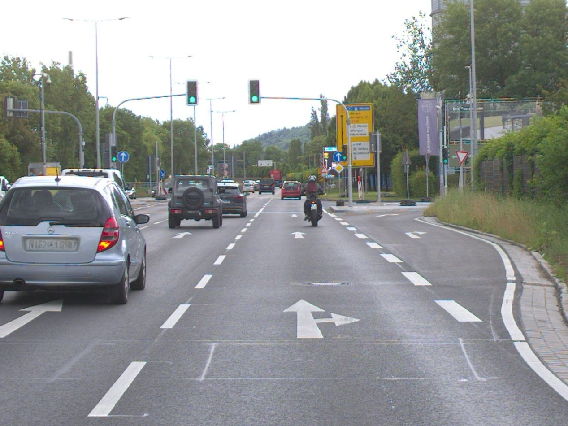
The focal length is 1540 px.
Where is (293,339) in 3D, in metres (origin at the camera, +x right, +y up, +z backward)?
(0.10, -1.21, -14.84)

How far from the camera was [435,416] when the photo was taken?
10.0 metres

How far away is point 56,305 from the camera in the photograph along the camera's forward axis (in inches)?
739

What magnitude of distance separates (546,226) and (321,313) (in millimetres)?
20420

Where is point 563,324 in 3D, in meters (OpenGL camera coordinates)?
(3.04, -1.20, -16.61)

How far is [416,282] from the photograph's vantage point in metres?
23.5

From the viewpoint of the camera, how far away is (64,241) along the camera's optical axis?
58.6ft

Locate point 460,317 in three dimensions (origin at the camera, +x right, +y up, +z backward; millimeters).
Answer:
(1971, -1166, -17146)

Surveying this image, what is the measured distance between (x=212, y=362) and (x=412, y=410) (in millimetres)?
3316

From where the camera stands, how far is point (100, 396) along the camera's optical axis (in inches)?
435

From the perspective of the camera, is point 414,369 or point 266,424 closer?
point 266,424

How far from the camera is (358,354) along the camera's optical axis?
13641 millimetres

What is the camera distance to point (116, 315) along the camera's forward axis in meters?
17.5

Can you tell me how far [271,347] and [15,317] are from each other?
4.04 m

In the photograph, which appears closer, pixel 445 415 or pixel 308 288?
pixel 445 415

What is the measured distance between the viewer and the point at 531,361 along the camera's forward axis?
517 inches

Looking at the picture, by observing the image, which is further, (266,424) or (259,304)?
(259,304)

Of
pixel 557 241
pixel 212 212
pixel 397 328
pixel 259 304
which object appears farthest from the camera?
pixel 212 212

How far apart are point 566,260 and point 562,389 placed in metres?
17.2

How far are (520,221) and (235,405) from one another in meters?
31.9

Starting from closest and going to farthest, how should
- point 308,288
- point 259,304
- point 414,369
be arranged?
point 414,369
point 259,304
point 308,288

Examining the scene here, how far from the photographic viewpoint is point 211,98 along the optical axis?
262ft

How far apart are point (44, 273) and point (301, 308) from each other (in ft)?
9.93
